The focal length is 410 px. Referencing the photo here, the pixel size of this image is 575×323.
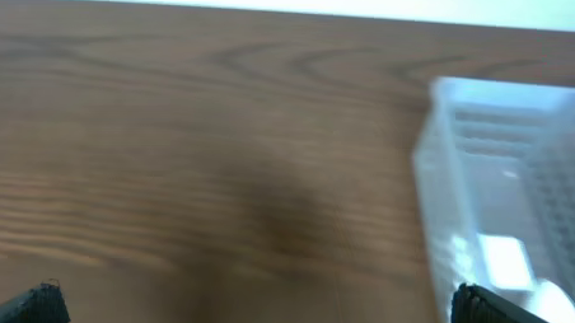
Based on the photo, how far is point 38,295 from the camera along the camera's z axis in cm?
8.2

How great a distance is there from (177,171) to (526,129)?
304mm

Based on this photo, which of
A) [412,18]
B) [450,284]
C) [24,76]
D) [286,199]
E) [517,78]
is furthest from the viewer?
[412,18]

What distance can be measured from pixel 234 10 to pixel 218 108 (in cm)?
16.9

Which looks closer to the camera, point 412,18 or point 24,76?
point 24,76

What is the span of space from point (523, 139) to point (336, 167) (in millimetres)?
163

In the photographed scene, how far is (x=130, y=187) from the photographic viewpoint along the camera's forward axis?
35.2 centimetres

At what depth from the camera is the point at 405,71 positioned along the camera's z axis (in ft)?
1.57

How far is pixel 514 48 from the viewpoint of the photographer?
521mm

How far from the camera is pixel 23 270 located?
299mm

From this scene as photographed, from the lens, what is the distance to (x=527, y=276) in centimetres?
34.0

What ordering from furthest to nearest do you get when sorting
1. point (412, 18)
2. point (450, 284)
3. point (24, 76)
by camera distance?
point (412, 18) → point (24, 76) → point (450, 284)

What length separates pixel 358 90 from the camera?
17.80 inches

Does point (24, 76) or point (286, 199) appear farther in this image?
point (24, 76)

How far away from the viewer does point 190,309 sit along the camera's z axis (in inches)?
11.70

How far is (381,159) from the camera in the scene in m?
0.40

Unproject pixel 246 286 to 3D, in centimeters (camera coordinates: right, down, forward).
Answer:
(-3.2, 9.5, 31.3)

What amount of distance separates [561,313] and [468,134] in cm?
15.3

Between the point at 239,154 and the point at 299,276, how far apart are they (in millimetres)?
127

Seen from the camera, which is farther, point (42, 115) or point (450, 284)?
point (42, 115)

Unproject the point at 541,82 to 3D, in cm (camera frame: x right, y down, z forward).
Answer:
(28.7, -9.0, 49.1)

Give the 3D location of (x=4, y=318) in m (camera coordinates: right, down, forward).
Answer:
(-0.052, 0.029, 0.071)

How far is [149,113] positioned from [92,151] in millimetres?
67
